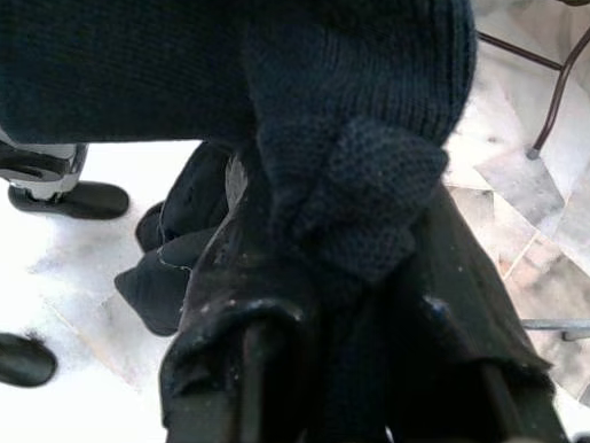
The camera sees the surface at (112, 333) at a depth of 31 in.
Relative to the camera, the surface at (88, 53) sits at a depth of 3 in.
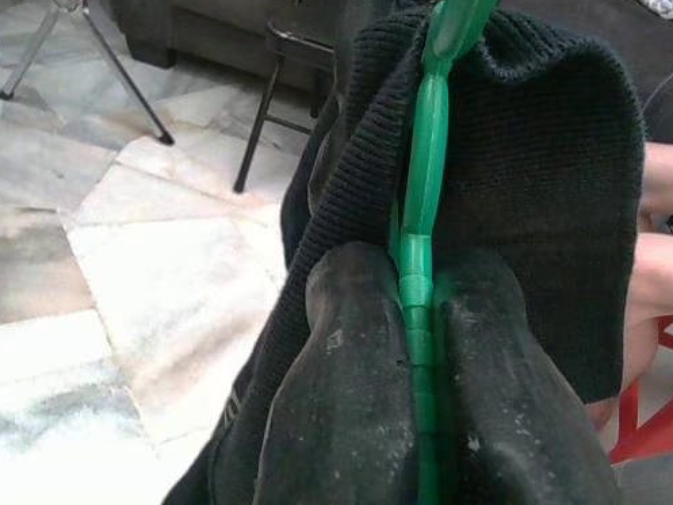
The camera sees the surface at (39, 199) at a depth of 46 in.
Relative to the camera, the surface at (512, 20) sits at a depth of 4 in.
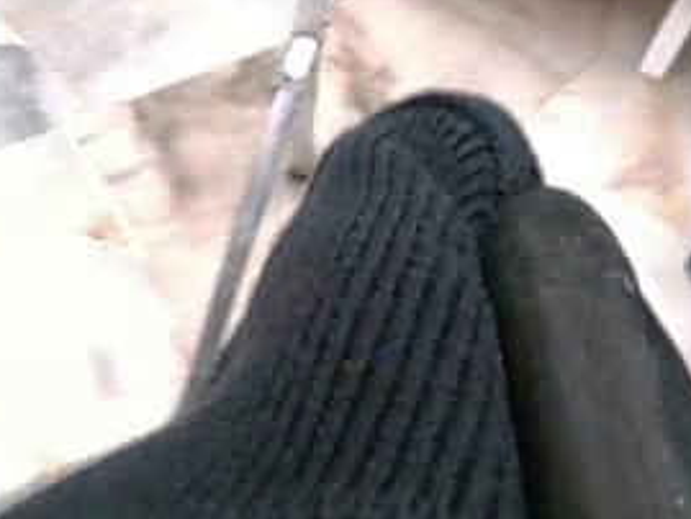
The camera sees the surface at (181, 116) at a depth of 47 in.
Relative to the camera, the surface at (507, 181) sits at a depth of 4 in.
